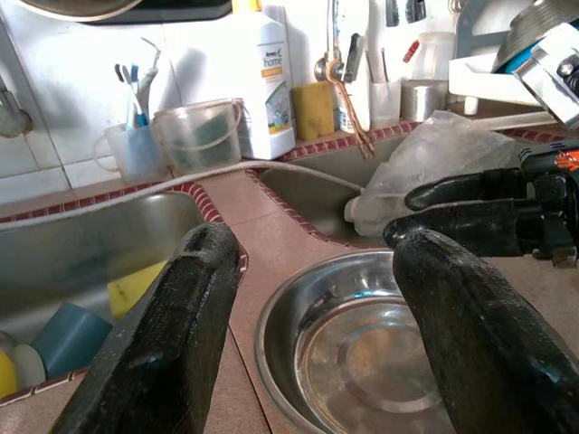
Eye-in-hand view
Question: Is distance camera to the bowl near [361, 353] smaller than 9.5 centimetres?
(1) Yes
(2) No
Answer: 2

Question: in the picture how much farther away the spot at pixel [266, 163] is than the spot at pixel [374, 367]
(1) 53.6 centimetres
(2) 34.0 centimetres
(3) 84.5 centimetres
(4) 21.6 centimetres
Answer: 2

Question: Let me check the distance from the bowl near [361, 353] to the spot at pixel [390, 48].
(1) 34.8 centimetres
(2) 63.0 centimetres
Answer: 2

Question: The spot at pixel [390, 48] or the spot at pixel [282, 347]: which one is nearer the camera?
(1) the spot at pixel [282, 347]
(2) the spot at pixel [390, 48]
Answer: 1

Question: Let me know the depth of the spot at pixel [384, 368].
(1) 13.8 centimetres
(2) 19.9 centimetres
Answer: 2

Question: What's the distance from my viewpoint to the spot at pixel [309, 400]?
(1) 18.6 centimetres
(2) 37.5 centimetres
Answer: 1

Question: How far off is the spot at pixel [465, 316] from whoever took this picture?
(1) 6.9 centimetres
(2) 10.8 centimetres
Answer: 1

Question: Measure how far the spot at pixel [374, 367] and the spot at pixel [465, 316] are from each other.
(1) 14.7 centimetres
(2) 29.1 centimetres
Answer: 1

